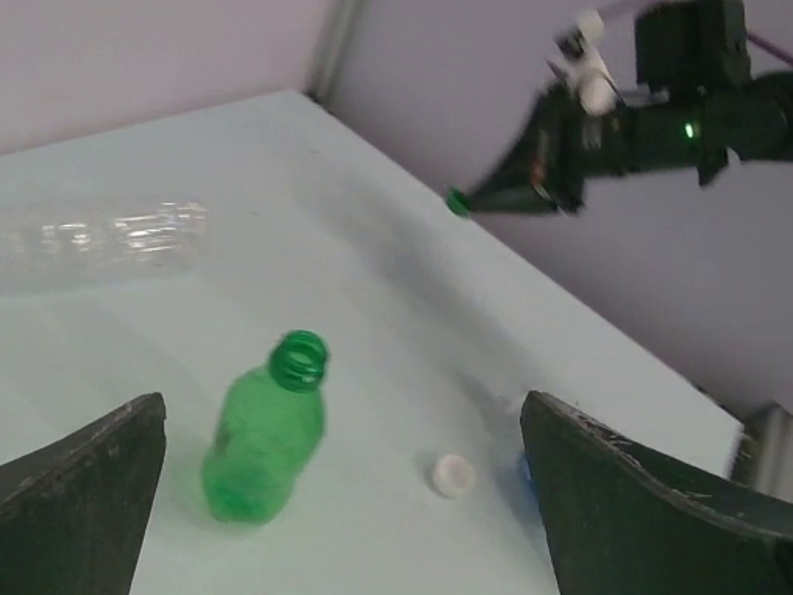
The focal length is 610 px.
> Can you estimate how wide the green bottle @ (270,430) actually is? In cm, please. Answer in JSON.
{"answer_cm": 6}
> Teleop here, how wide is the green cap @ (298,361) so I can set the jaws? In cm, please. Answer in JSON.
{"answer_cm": 3}
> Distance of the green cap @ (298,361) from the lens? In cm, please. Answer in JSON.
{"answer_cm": 31}
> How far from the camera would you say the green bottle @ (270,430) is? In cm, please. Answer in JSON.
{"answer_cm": 33}
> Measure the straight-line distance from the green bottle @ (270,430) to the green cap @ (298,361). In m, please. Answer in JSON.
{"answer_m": 0.04}
